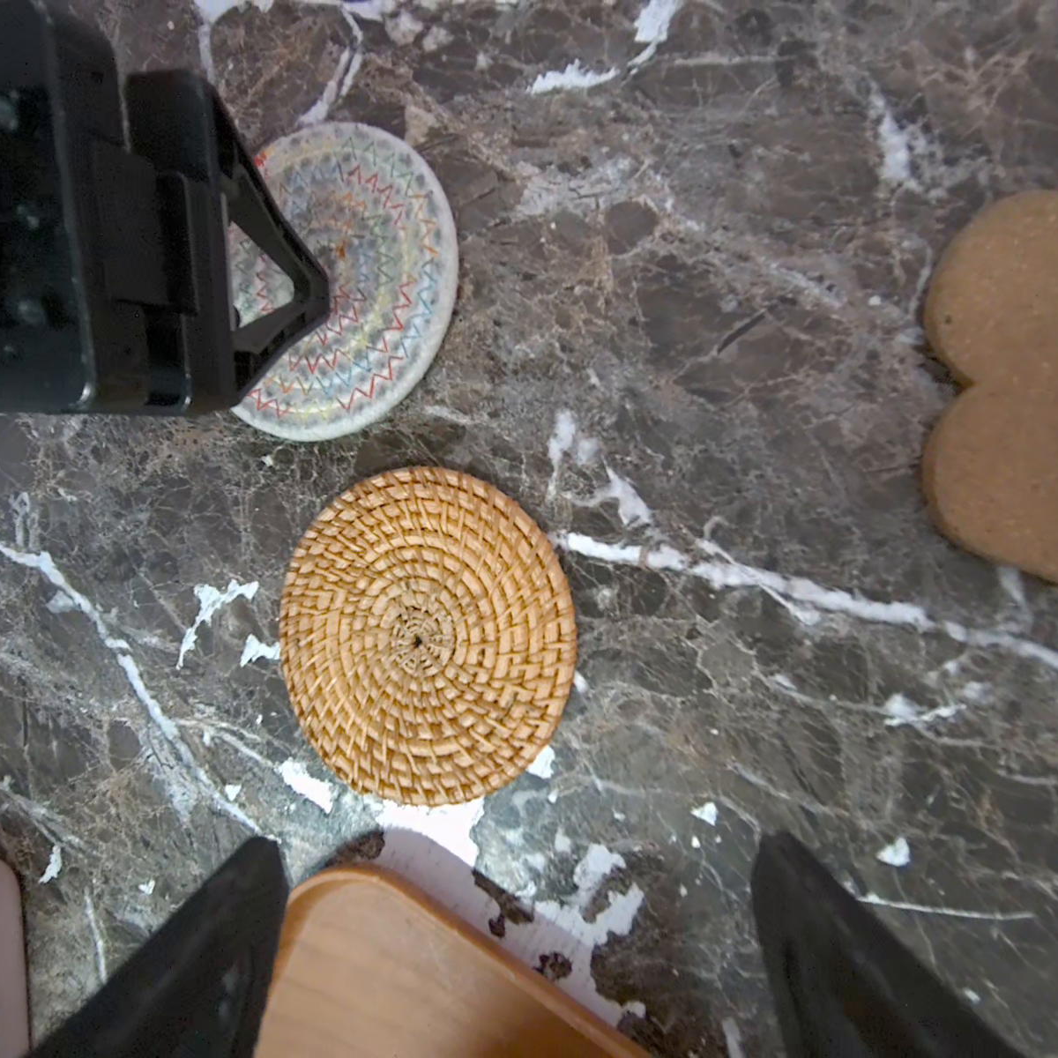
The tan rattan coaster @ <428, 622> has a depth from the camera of 20 centimeters.
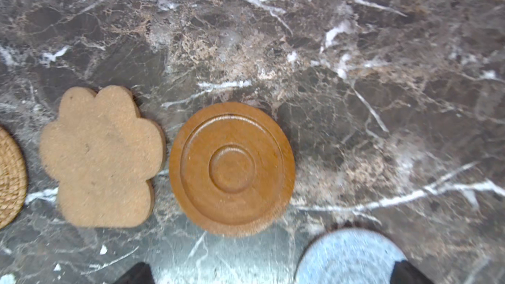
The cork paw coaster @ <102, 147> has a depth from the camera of 22 centimeters.
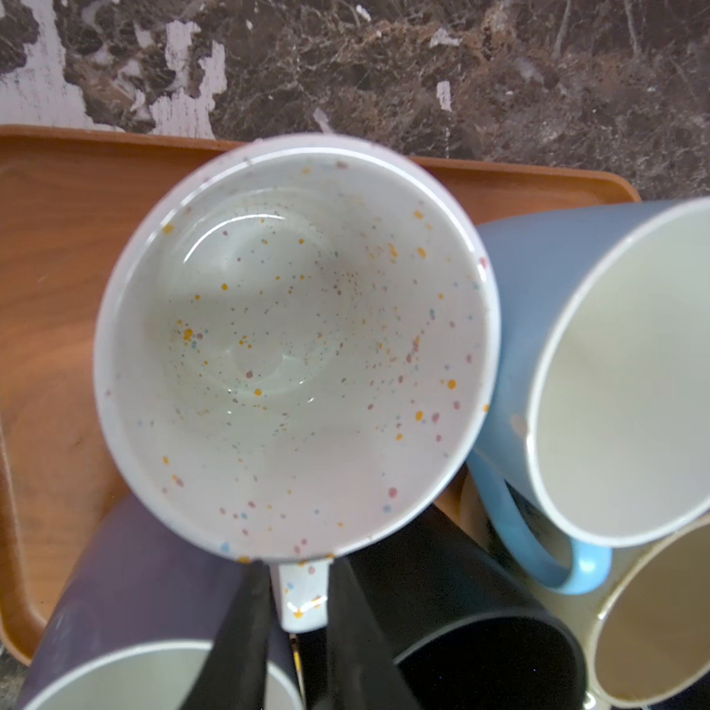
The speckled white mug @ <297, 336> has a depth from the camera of 17 centimeters.
